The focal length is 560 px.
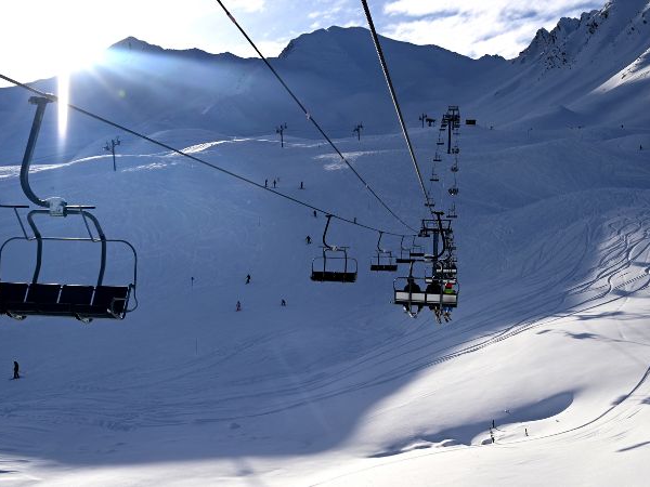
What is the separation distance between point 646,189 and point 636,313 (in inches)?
1107

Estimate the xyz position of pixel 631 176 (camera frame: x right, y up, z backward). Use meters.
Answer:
(27.55, 6.02, -52.36)

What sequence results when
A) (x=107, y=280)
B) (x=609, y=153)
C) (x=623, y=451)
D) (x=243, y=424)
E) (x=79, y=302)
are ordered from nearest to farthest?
(x=79, y=302) → (x=623, y=451) → (x=243, y=424) → (x=107, y=280) → (x=609, y=153)

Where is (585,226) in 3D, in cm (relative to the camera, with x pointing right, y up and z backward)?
(1679, 109, -3730)

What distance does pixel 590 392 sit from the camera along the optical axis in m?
14.8

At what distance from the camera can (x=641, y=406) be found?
43.5 feet

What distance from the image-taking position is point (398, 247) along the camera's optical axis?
125 feet

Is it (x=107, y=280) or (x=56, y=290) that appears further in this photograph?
(x=107, y=280)

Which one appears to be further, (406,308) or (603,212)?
(603,212)

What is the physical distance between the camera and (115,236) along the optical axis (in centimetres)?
3847

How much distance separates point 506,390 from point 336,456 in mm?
5147

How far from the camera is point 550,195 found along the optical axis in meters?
49.0

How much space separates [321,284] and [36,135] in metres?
28.2

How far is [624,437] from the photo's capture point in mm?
11605

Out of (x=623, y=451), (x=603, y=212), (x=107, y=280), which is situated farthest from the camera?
(x=603, y=212)

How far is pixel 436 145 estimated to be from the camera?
66895mm

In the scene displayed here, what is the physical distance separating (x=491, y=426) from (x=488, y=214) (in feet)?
105

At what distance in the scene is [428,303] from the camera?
12.7 meters

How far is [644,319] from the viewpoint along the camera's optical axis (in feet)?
64.8

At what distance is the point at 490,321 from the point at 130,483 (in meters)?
16.5

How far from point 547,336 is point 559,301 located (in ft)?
21.1

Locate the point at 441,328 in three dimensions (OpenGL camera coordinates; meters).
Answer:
(5.07, -3.72, -24.82)

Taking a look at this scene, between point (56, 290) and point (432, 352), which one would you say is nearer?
point (56, 290)
